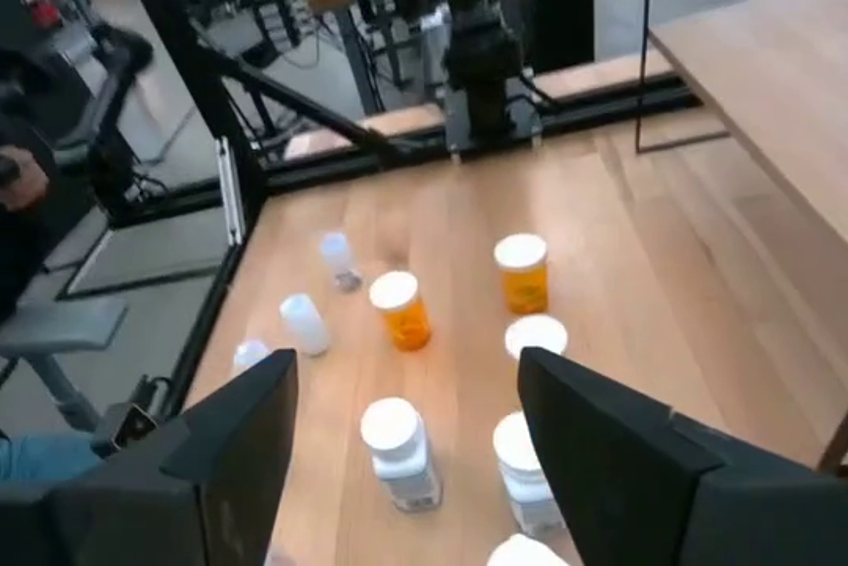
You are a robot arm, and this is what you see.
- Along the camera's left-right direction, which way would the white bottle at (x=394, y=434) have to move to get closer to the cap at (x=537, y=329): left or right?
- Right.
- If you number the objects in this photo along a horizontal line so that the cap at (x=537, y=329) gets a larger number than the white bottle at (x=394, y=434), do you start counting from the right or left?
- Left.
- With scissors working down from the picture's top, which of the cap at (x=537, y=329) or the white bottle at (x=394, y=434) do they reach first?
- The cap.
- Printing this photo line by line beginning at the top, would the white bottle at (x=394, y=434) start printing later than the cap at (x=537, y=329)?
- Yes.
